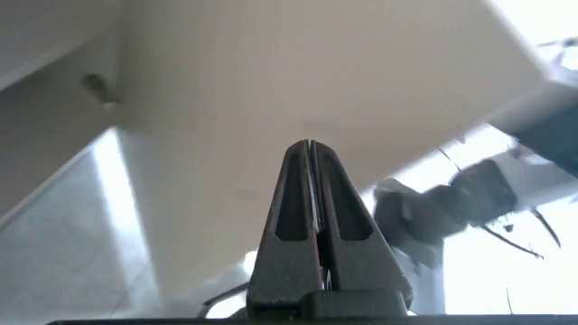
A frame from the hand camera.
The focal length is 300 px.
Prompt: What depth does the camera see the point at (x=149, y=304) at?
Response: About 65.6 cm.

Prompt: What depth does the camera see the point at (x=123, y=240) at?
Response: About 67.3 cm.

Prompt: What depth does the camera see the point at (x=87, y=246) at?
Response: About 63.4 cm.

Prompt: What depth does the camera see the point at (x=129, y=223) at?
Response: About 69.8 cm.

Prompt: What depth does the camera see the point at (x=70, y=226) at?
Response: About 63.6 cm.

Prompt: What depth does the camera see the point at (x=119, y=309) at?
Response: About 62.0 cm.

